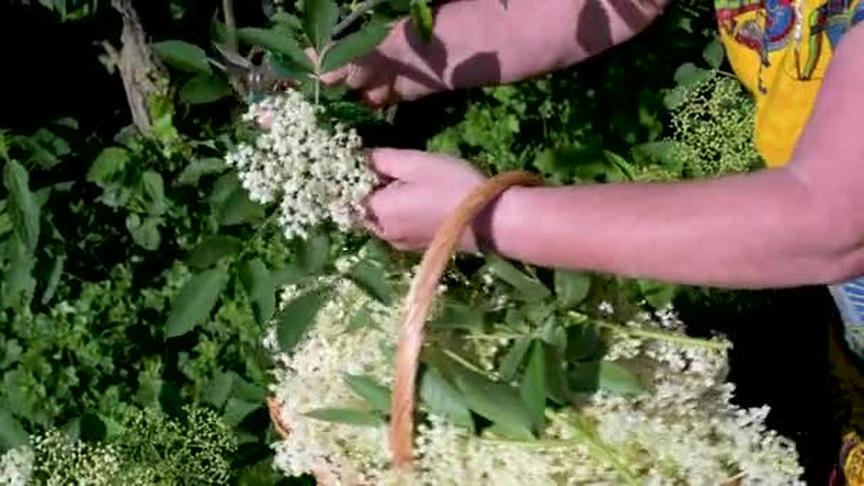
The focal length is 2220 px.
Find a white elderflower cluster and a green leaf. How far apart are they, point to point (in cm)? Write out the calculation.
White elderflower cluster: pixel (303, 165), depth ≈ 159.4 cm
Green leaf: pixel (535, 385), depth ≈ 156.7 cm
Offset across the image ≈ 22.7 cm
Depth offset = 159.4 - 156.7 = 2.7 cm
Distance = sqrt(offset across the image^2 + depth offset^2) = sqrt(22.7^2 + 2.7^2) = 22.9 cm
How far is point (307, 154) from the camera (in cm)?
160.0
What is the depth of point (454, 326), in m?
1.623
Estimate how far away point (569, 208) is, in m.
1.571
